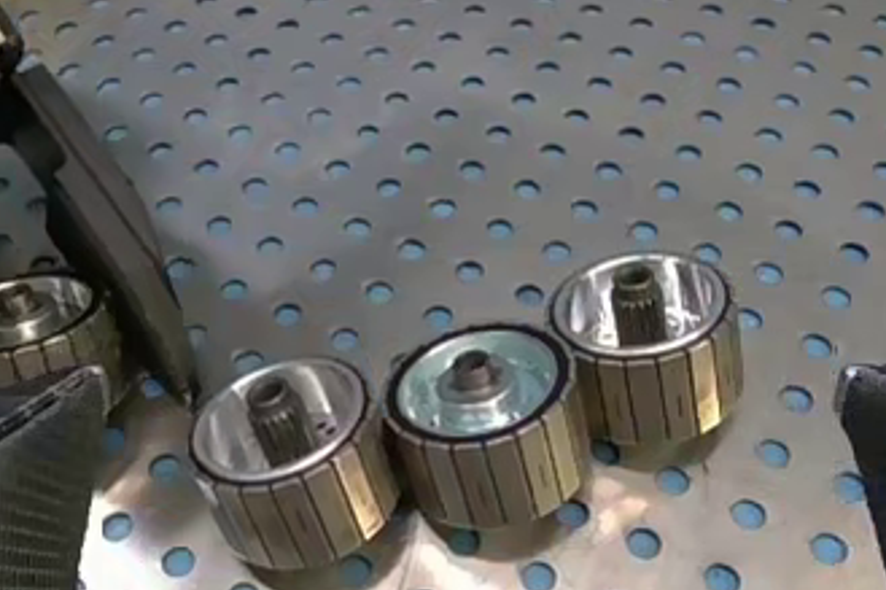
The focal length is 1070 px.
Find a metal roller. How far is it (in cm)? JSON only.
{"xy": [483, 410], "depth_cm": 19.1}
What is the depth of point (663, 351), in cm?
19.3
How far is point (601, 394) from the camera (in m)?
0.202
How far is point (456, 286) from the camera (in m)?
0.244
